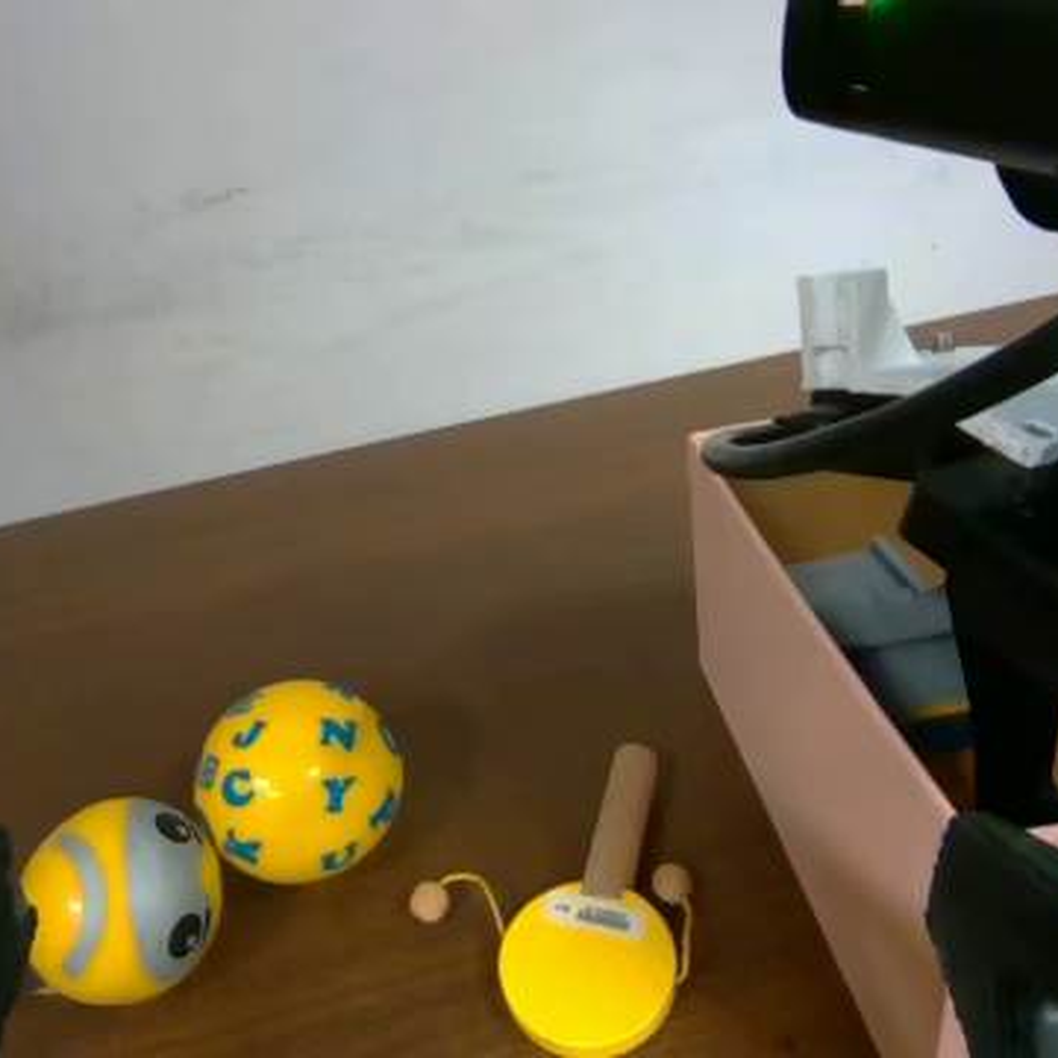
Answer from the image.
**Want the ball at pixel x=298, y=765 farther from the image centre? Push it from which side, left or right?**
right

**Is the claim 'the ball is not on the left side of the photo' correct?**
no

